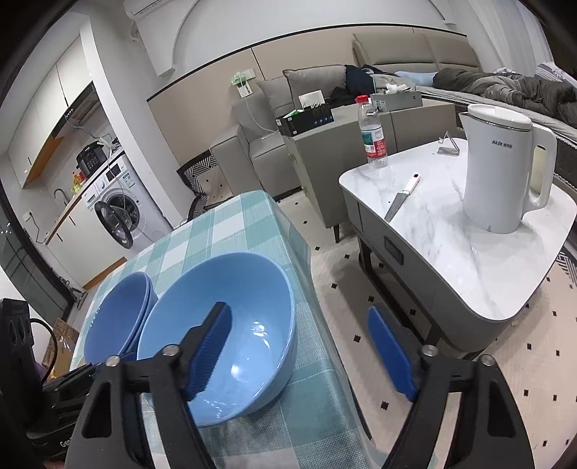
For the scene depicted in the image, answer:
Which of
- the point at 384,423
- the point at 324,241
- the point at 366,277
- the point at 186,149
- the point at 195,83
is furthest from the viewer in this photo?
the point at 186,149

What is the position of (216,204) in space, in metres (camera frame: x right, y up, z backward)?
(-0.719, 0.393, -1.805)

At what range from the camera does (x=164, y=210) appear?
1504mm

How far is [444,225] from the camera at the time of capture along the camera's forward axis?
0.37 m

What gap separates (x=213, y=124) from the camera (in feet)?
5.37

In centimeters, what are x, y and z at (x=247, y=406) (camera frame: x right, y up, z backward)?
(-3.0, -8.9, -10.1)

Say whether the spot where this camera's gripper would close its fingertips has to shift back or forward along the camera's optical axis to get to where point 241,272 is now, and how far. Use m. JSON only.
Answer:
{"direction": "forward", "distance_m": 0.092}

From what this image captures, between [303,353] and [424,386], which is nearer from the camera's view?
[424,386]

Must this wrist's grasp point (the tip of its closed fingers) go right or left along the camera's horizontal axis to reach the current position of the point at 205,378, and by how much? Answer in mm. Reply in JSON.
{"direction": "left", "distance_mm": 41}

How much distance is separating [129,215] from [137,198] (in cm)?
14.9

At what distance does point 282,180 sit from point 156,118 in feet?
4.68

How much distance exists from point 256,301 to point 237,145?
1.16 meters

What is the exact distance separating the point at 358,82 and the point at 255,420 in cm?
161.9

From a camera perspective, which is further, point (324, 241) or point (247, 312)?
point (324, 241)

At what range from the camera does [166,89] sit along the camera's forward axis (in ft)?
4.28

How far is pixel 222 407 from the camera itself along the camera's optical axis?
0.515 feet

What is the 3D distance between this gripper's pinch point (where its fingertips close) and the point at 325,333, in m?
0.13

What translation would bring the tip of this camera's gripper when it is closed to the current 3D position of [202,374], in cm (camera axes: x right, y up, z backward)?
(-4.1, -1.5, 5.5)

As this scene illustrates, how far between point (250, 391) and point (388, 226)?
393mm

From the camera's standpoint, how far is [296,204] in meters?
1.34

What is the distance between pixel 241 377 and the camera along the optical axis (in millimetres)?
195

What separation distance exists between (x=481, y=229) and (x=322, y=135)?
1.759ft

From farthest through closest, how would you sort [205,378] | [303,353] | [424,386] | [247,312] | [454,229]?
[454,229] → [247,312] → [303,353] → [205,378] → [424,386]

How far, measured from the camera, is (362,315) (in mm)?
692

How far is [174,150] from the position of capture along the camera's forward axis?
1684mm

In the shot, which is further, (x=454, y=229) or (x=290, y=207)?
(x=290, y=207)

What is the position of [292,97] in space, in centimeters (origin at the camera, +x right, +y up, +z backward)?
(-4.5, 103.1, -124.8)
